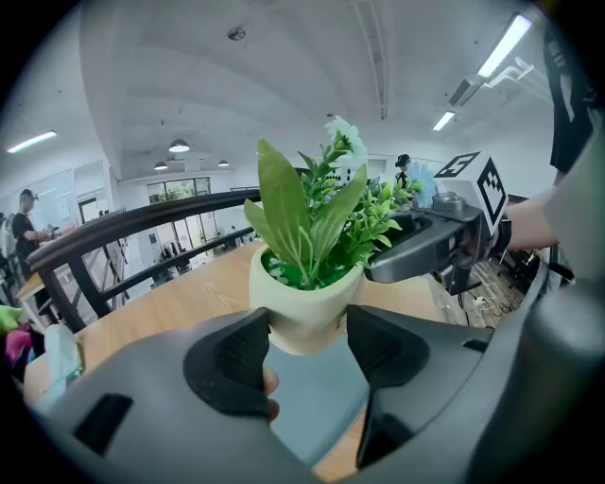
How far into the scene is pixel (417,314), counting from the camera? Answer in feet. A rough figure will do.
1 ft
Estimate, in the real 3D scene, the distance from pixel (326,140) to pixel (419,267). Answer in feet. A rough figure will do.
20 ft
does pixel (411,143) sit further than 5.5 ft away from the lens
Yes
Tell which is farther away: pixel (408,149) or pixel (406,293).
Pixel (408,149)
